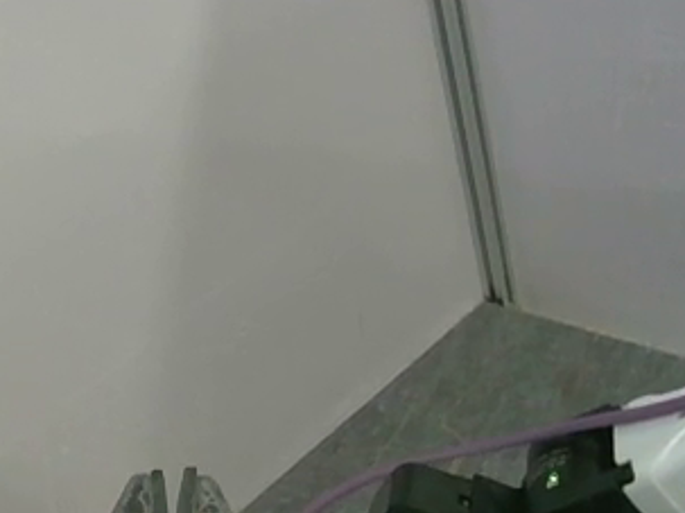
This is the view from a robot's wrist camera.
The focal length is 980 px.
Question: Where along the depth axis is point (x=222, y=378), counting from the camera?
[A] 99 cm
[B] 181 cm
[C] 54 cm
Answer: A

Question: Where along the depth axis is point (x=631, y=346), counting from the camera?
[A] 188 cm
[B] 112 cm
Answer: B

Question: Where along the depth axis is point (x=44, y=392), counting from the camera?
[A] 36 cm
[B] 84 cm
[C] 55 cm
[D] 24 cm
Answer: B

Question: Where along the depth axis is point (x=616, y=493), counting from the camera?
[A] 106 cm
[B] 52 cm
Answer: B

